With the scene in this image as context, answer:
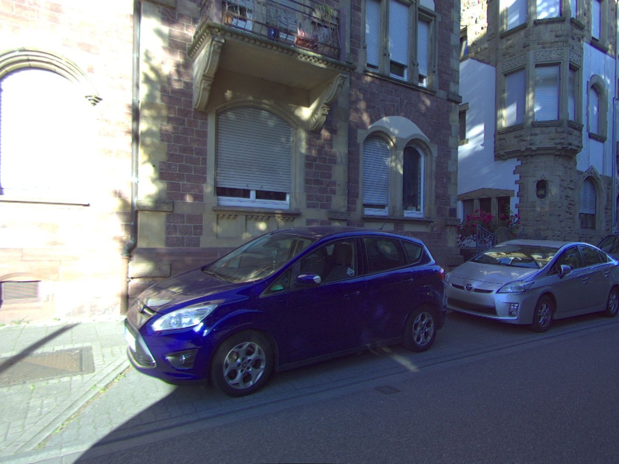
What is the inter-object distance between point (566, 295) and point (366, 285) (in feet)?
15.0

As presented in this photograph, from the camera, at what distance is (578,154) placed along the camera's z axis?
15262 millimetres

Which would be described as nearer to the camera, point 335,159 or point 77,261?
point 77,261

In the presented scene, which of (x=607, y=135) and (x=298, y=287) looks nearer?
(x=298, y=287)

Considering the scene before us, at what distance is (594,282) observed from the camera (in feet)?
24.6

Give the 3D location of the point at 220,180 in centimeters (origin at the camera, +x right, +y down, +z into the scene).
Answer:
(-173, -96, 735)

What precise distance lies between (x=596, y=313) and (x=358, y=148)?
19.8 ft

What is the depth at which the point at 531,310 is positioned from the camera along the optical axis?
629 centimetres

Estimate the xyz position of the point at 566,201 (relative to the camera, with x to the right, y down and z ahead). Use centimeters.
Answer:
(976, -112, 1471)

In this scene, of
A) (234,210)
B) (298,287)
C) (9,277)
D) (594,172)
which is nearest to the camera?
(298,287)

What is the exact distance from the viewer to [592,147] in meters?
15.9

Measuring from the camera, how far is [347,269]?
14.5 feet

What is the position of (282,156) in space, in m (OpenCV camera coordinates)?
(-0.57, -1.54, 8.06)

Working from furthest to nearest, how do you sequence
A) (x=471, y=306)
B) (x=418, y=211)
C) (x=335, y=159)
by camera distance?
(x=418, y=211)
(x=335, y=159)
(x=471, y=306)

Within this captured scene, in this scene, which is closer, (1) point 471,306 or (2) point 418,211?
(1) point 471,306

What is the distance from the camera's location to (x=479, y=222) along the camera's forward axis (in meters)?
13.2

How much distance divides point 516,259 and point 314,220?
450cm

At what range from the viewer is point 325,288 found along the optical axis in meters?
4.21

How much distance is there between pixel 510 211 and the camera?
589 inches

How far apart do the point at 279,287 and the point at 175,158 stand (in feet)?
12.5

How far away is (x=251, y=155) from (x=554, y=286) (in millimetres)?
5976

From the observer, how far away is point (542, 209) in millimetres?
14371

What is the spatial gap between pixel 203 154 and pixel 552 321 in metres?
7.04
